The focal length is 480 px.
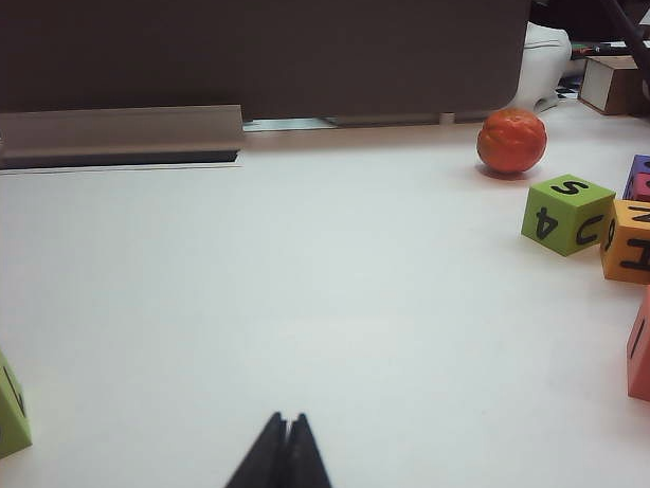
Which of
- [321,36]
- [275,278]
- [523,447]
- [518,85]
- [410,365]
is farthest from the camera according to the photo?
[518,85]

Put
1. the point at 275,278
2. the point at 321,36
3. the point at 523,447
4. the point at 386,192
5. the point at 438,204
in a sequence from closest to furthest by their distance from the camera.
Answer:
1. the point at 523,447
2. the point at 275,278
3. the point at 438,204
4. the point at 386,192
5. the point at 321,36

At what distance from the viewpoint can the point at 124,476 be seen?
0.849 ft

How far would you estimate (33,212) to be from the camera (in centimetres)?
55.1

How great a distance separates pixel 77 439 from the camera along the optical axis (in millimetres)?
281

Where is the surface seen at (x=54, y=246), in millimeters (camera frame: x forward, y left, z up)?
(482, 266, -2)

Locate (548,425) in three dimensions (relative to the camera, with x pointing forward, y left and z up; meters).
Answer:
(0.273, -0.128, -0.103)

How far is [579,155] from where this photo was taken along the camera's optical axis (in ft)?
2.065

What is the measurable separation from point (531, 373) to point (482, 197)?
266mm

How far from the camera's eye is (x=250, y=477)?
7.9cm

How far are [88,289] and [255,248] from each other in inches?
5.73

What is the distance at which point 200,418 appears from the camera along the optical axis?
0.289m

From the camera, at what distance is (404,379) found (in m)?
0.308

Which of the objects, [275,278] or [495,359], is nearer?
[495,359]

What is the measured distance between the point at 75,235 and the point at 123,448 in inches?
11.48

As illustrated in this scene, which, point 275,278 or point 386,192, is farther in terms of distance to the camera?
point 386,192

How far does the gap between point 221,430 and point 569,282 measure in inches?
11.47

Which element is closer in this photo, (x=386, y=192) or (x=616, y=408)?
(x=616, y=408)

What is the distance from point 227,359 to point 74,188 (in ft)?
1.292

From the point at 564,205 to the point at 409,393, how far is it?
22.8 centimetres

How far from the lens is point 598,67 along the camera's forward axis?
79.5 cm

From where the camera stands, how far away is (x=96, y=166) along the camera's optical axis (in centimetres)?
66.9

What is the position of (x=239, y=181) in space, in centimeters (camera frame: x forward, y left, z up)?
(60.2, 10.6, 7.8)
